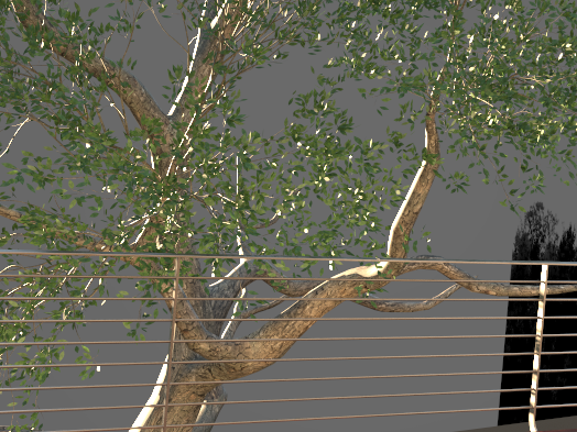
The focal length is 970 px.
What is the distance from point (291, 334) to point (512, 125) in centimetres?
492

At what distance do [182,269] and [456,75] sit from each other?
7.37ft

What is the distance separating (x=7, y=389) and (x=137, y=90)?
26.7ft

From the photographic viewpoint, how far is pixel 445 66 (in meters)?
8.06

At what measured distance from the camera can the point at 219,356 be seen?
10.9m

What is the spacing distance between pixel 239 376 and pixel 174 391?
840 mm

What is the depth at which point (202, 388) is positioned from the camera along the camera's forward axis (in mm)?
11797

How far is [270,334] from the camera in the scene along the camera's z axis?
11133 millimetres

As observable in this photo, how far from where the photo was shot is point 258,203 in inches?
267

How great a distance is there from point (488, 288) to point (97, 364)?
27.7 ft

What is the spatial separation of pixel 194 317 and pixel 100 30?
12.6ft

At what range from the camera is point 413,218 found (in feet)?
31.8

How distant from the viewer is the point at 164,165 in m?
12.1

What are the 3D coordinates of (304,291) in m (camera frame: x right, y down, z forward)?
(0.24, 1.05, 13.83)

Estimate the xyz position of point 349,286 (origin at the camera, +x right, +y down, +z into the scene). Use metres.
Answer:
(0.68, 0.77, 10.86)

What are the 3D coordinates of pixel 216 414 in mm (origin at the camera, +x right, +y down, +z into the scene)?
(-1041, 2988, 15429)

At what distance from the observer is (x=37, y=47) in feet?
24.0

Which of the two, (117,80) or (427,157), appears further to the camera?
(117,80)

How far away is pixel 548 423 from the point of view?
29779 mm
